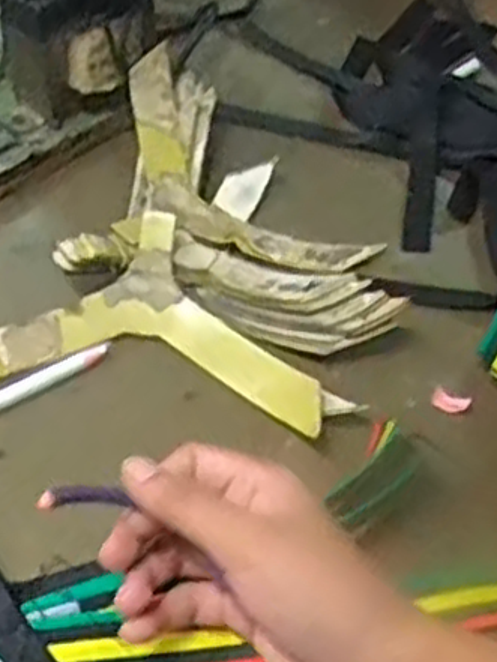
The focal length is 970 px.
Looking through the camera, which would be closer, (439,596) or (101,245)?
(439,596)

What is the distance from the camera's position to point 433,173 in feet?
2.115

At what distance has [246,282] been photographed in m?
0.528

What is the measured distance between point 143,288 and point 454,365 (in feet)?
0.555

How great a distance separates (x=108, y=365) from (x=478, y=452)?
192 mm

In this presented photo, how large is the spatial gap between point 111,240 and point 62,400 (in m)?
0.094

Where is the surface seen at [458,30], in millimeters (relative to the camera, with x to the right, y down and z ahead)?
(159, -224, 747)

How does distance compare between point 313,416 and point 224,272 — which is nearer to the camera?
point 313,416

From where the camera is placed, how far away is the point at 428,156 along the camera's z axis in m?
0.647

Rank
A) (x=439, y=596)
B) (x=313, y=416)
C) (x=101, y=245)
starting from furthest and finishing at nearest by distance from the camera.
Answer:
(x=101, y=245) > (x=313, y=416) > (x=439, y=596)

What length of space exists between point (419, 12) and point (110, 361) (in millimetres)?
434

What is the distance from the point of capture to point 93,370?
0.500 m

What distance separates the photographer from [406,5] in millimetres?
802

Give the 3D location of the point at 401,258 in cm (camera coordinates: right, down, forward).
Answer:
(9.2, -4.3, 58.7)

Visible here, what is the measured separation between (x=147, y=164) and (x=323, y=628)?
347 mm

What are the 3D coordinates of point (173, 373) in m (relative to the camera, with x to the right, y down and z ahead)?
(-0.039, 0.022, 0.506)

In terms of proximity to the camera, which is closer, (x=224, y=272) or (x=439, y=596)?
(x=439, y=596)

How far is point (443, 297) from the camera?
0.548 metres

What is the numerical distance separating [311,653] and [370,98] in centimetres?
44.1

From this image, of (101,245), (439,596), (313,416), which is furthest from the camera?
(101,245)

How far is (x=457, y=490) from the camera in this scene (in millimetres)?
462

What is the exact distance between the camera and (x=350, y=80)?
70.6 centimetres

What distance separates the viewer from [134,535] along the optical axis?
0.357 metres
